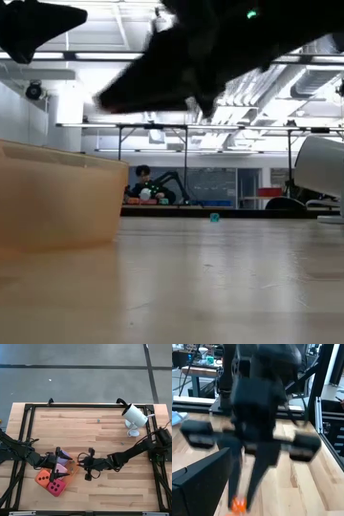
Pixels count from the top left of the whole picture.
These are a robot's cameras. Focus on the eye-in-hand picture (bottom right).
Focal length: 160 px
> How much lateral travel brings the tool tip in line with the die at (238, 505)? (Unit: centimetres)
5.5 left
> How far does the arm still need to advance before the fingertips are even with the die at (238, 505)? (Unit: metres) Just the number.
0.048
